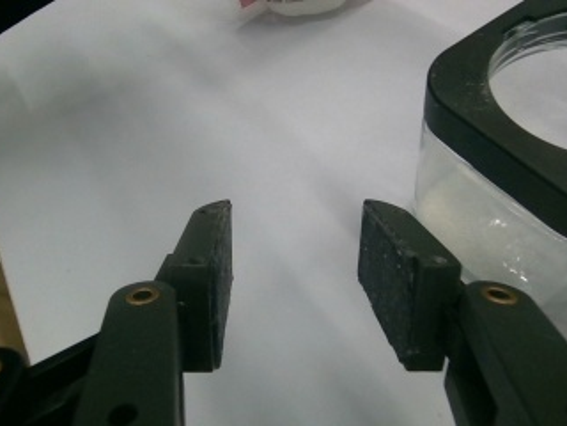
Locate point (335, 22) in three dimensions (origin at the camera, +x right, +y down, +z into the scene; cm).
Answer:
(3.6, -13.3, 26.9)

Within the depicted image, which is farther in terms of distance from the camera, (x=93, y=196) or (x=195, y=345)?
(x=93, y=196)

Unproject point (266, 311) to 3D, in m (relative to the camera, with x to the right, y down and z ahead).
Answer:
(-0.008, 0.045, 0.177)

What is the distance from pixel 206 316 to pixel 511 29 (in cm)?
12.3

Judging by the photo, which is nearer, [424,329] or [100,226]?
[424,329]

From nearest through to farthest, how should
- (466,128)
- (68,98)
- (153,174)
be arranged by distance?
(466,128)
(153,174)
(68,98)

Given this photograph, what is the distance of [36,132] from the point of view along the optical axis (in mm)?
296

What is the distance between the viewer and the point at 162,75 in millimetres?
290

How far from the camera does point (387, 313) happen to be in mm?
89

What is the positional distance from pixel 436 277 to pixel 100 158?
0.811ft

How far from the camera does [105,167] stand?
0.25 metres

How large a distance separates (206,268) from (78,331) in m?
0.16

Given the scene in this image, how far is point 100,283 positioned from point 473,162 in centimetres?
19.0

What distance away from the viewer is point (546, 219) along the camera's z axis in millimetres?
101

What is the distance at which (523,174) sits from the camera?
9.9cm

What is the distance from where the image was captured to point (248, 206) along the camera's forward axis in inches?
8.21

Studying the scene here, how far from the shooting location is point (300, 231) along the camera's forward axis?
0.634ft
